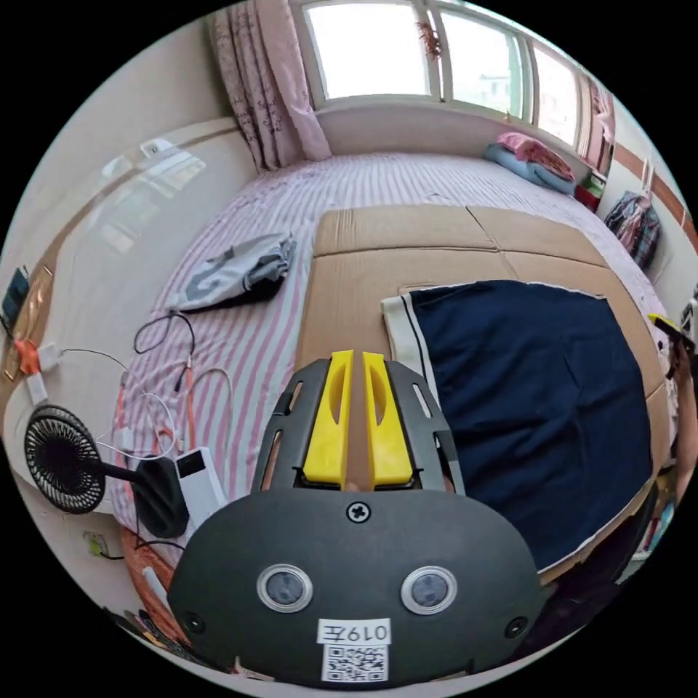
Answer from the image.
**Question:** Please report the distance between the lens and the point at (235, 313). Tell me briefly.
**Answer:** 70.6 cm, roughly.

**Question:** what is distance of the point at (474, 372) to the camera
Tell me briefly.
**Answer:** About 45.1 cm.

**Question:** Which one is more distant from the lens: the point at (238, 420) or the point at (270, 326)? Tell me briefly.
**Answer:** Probably the point at (270, 326).

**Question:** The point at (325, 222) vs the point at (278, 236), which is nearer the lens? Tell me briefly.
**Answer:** The point at (278, 236).

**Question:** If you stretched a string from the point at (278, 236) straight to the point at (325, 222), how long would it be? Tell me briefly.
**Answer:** 28.9 cm or so.

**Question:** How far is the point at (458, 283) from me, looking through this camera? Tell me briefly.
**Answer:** Maybe 60.6 cm.

